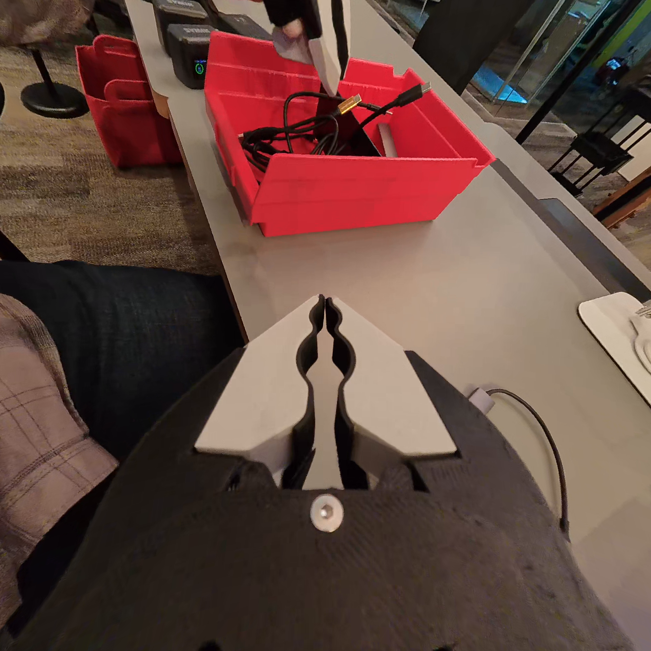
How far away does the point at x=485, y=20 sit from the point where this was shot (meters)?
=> 0.864 m
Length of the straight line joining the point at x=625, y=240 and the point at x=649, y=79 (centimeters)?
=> 114.2 cm
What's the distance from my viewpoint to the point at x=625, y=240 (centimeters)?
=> 219.5 cm
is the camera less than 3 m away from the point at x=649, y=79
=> yep
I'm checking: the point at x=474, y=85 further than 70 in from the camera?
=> yep
